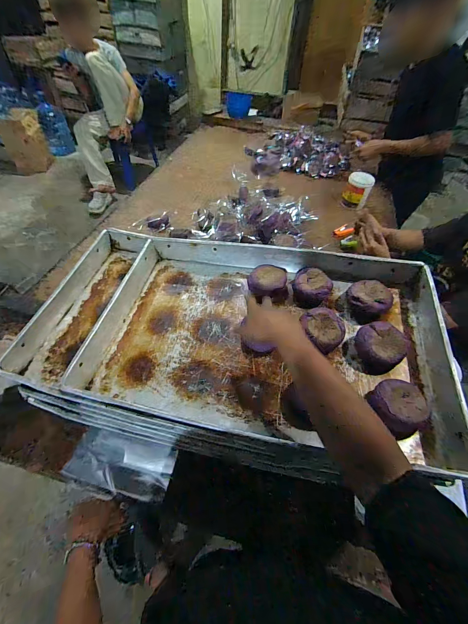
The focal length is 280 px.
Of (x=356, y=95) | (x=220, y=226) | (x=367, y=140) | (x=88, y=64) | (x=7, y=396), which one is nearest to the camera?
(x=7, y=396)

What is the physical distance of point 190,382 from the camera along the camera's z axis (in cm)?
51.9

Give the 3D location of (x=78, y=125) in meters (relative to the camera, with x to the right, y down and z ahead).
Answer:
(-1.198, -1.435, 2.178)

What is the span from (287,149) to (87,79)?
1676mm

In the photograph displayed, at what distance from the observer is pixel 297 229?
3.540ft

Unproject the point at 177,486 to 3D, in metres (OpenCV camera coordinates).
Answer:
(-0.113, 0.353, 0.570)

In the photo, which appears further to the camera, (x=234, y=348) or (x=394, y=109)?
(x=394, y=109)

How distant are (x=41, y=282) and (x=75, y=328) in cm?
42.0

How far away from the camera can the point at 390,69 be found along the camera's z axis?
1.417m

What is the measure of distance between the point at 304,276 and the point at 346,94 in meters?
1.667

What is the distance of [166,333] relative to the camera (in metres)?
0.588

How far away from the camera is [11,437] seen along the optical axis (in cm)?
59.6

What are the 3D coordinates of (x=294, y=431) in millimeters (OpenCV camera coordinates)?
(96, 191, 449)

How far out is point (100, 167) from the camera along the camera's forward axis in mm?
2232

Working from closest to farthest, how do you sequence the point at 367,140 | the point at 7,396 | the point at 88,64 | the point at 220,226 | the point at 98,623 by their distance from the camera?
the point at 98,623, the point at 7,396, the point at 220,226, the point at 367,140, the point at 88,64

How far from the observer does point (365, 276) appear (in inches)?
23.65

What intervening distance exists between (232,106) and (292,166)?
0.805 meters

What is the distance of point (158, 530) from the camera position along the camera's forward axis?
0.524 metres

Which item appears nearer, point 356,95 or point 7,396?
point 7,396

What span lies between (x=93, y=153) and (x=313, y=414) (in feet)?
8.531

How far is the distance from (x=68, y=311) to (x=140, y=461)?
0.361 meters

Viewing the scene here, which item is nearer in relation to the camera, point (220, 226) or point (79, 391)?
point (79, 391)

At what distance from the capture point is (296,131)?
165.7cm
